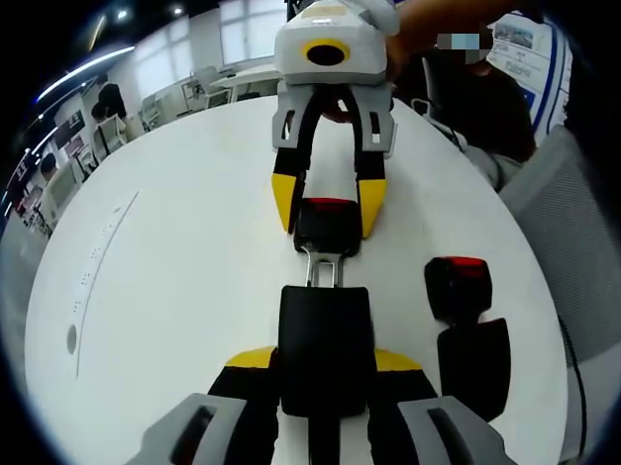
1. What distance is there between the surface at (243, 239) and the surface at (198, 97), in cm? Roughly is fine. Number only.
370
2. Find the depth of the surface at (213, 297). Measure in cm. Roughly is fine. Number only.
15
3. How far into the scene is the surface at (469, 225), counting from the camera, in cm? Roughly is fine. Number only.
18
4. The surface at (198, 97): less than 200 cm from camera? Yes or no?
No
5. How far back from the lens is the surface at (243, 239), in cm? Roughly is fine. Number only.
18
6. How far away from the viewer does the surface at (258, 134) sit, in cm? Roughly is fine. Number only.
33
